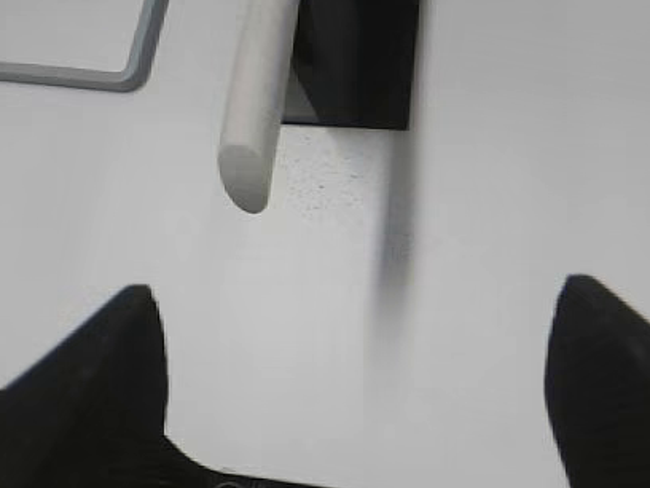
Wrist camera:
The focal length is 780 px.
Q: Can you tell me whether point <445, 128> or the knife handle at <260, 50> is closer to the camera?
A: the knife handle at <260, 50>
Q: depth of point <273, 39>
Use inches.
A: 11.5 inches
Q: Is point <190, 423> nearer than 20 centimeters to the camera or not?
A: no
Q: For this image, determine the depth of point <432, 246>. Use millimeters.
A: 410 millimeters
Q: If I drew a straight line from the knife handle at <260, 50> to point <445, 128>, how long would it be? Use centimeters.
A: 16.3 centimeters
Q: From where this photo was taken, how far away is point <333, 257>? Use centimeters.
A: 42.0 centimeters
